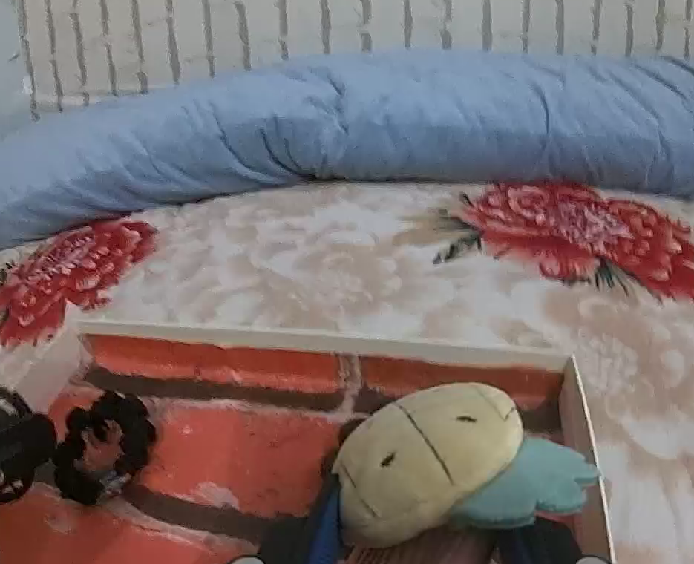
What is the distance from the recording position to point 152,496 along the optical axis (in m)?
0.20

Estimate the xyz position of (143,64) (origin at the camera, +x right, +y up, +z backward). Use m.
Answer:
(-0.461, 0.494, -0.865)

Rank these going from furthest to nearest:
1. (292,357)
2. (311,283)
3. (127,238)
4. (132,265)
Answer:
(127,238), (132,265), (311,283), (292,357)

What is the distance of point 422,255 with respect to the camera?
38.2 centimetres

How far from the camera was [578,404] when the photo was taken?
0.619ft

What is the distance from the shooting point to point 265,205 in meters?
0.52

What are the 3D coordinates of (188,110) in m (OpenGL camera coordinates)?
(-0.210, 0.228, -0.543)

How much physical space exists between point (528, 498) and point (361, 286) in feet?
0.86

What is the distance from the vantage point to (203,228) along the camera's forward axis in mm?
484

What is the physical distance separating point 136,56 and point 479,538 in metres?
1.08

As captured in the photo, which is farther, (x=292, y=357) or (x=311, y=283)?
(x=311, y=283)

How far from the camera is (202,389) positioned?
0.861 feet

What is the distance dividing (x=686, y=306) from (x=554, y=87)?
1.189 ft

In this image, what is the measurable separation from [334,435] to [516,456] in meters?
0.14

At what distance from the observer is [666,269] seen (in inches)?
13.09

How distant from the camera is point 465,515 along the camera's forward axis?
85 mm

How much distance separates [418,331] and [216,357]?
12.6cm

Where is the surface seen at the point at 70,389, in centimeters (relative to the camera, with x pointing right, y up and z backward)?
(-19.7, -6.5, -27.3)

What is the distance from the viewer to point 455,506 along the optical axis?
86 millimetres

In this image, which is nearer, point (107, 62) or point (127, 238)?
point (127, 238)

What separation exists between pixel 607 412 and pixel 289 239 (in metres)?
0.31

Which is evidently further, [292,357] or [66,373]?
[66,373]

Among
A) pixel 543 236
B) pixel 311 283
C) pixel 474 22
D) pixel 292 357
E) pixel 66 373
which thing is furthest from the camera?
pixel 474 22
